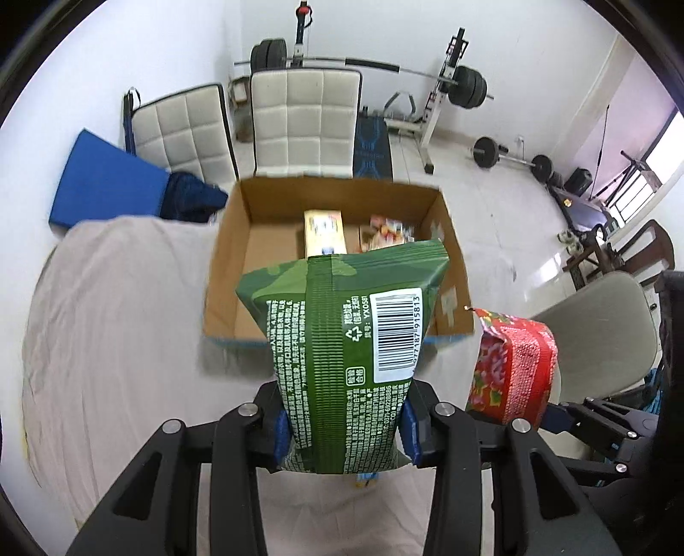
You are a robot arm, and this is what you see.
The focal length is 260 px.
distance camera to the white barcode label seen at [396, 335]:
7.6 centimetres
the green plastic snack bag seen at [342, 355] → the white barcode label seen at [396, 335] length:
1.7 centimetres
which farther the spot at pixel [557, 299] or the green plastic snack bag seen at [342, 355]:
The spot at pixel [557, 299]
the spot at pixel [502, 198] depth (from camera):
172.9 centimetres
distance camera to the spot at pixel [263, 98]:
71.2 centimetres
depth at the spot at pixel [174, 346]:
34.5 centimetres
the spot at pixel [140, 289] depth estimate:
37.1 centimetres
